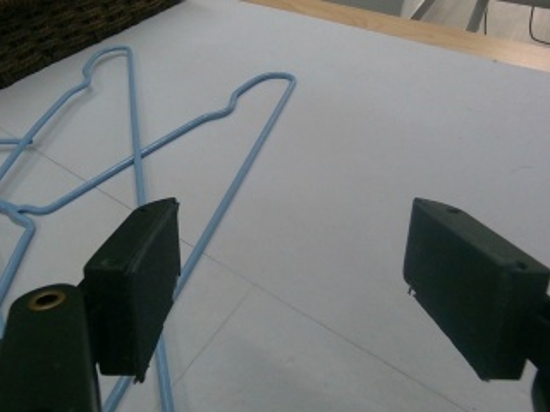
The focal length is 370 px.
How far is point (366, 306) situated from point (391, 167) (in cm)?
10.2

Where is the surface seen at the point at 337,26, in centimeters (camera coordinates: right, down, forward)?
(6.4, -18.4, 38.4)

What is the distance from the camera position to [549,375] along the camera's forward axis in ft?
0.218

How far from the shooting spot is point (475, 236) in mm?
81

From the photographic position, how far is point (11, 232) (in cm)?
20.9

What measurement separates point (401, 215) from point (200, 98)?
18.1cm

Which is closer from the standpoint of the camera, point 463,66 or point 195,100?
point 195,100

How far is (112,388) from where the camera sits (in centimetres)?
15.4

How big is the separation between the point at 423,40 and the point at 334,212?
0.290 meters

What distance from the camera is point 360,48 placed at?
35.2 cm

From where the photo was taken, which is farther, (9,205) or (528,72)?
(528,72)

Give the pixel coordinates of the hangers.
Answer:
(128, 162)

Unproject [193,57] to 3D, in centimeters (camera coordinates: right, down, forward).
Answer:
(-7.6, -13.9, 34.5)

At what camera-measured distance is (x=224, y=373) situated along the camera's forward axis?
0.522 feet

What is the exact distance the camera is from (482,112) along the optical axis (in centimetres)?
28.3

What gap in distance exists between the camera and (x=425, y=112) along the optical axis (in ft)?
0.933

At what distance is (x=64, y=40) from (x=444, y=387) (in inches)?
15.66

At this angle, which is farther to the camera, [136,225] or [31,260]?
[31,260]

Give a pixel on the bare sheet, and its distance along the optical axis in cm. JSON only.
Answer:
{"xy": [411, 129], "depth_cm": 27.1}
